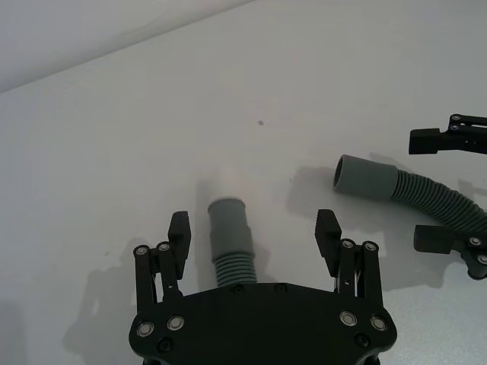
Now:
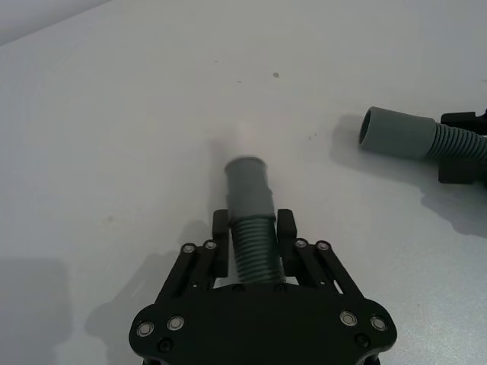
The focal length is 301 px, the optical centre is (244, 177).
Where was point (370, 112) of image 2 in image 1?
[342, 159]
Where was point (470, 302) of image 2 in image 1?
[433, 331]
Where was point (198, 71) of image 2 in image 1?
[188, 118]
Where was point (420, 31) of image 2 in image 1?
[383, 88]
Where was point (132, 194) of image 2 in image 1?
[124, 232]
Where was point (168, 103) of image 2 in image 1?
[160, 148]
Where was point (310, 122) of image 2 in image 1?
[290, 166]
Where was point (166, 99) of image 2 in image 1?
[158, 144]
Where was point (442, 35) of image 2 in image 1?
[402, 92]
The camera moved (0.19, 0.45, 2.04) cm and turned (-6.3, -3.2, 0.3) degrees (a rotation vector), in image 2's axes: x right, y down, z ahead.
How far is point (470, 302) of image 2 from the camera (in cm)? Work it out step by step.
Same point in image 1: (433, 331)
Lens distortion: small
With the camera's turn undone = (433, 331) rotated by (6.3, 3.2, -0.3) degrees = (448, 295)
Parallax in x = 448 - 470 = -22 px
Pixels from centre = 448 - 244 = 204 px
Depth = (focal length * move right - pixels from centre * move ahead) / parallax = (301 * 0.19 - 204 * 2.04) / (-22) = (57.19 - 416.16) / (-22) = -358.97 / (-22) = 16.3 cm
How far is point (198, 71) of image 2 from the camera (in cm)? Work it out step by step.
Same point in image 1: (188, 118)
Lens distortion: small
With the camera's turn undone = (188, 118) rotated by (6.3, 3.2, -0.3) degrees = (204, 84)
Parallax in y = 84 - 71 = 13 px
Pixels from centre = 84 - 177 = -93 px
Depth = (focal length * move down - pixels from centre * move ahead) / parallax = (301 * 0.45 - (-93) * 2.04) / 13 = (135.45 - (-189.72)) / 13 = 325.17 / 13 = 25.0 cm
